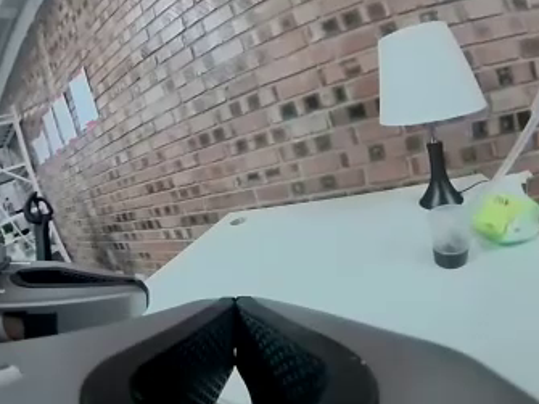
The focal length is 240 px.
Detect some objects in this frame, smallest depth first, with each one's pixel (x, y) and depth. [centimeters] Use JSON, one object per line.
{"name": "clear plastic cup", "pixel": [451, 232], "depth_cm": 25.4}
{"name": "table lamp", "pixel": [425, 78], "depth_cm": 32.9}
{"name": "white paper sheet", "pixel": [84, 105], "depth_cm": 117.6}
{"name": "white paper sheet", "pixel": [61, 113], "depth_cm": 133.3}
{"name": "white paper sheet", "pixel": [55, 142], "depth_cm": 148.4}
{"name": "white paper sheet", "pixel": [41, 147], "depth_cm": 165.5}

